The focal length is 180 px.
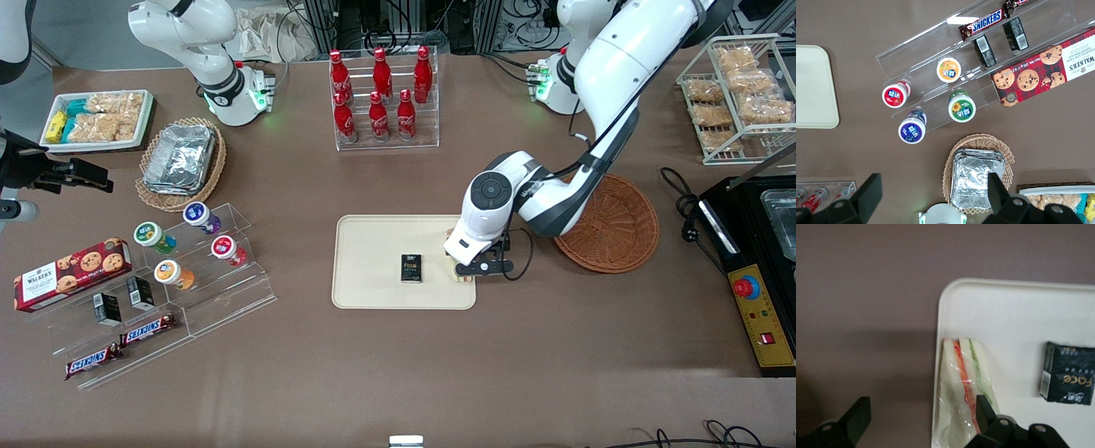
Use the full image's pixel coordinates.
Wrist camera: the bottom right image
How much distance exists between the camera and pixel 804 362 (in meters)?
0.263

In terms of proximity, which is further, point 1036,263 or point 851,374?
point 851,374

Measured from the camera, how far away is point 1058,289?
22.6cm

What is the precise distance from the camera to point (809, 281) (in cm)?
24.5

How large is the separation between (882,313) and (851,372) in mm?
98

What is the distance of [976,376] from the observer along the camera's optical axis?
0.210 meters

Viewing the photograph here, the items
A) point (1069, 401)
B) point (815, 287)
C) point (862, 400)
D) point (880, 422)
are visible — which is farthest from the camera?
point (880, 422)

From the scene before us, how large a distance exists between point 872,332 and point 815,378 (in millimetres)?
114

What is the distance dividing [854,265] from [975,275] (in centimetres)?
16.1

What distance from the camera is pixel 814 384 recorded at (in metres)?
0.267

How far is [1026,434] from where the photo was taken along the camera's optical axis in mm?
103

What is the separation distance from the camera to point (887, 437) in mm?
273

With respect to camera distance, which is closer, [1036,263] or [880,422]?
[1036,263]

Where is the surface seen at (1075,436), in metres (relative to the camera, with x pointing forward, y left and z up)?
(0.253, -0.180, -0.137)

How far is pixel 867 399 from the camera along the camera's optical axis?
0.459 feet

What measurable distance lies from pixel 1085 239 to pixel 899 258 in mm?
229

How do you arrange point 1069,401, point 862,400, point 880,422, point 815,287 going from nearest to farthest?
point 862,400, point 1069,401, point 815,287, point 880,422

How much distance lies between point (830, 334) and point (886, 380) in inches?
4.00

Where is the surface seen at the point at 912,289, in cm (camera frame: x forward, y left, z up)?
(23.8, 4.5, 6.5)

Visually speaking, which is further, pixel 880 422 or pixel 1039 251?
pixel 880 422

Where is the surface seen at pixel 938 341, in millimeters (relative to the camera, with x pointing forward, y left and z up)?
(239, 11, -4)

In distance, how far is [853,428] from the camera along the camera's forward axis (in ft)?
0.379

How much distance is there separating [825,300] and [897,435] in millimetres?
220
